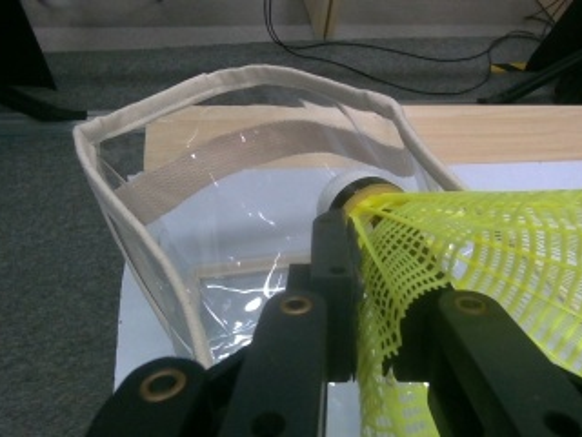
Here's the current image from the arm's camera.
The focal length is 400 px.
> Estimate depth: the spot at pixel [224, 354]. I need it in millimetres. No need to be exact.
That's 279 mm.
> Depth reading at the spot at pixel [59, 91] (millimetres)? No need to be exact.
Somewhere near 1307 mm.
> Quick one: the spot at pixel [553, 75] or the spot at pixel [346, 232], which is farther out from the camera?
The spot at pixel [553, 75] is further away.
